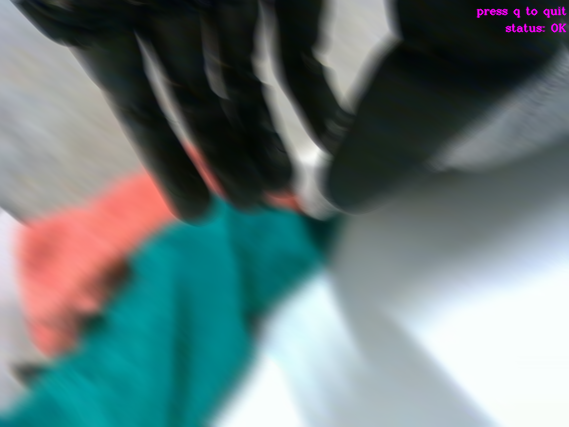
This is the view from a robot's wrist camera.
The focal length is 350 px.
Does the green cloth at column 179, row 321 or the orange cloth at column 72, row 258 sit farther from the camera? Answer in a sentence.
Of the green cloth at column 179, row 321 and the orange cloth at column 72, row 258, the one with the larger depth is the orange cloth.
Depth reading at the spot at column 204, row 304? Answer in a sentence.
From the lens, the spot at column 204, row 304 is about 28.4 cm away.
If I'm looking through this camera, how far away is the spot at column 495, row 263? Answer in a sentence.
The image puts the spot at column 495, row 263 at a depth of 23.8 cm.
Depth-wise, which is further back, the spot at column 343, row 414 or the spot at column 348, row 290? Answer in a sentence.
Given the spot at column 343, row 414 and the spot at column 348, row 290, the farther one from the lens is the spot at column 348, row 290.
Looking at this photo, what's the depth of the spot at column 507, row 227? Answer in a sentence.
Looking through the camera, the spot at column 507, row 227 is about 25.5 cm away.
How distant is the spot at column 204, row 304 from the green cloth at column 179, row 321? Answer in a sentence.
The distance separating the green cloth at column 179, row 321 and the spot at column 204, row 304 is roughly 2.4 cm.
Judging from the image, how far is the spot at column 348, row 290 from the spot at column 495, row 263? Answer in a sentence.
Measured in 3D, the distance from the spot at column 348, row 290 to the spot at column 495, row 263 is 11.6 cm.
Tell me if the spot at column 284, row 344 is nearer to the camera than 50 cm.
Yes
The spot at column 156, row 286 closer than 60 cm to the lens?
Yes
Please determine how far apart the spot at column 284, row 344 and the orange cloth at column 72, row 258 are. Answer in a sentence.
From the spot at column 284, row 344 to the orange cloth at column 72, row 258 it is 22.4 cm.
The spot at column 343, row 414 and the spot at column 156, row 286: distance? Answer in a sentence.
The actual distance between the spot at column 343, row 414 and the spot at column 156, row 286 is close to 17.4 cm.
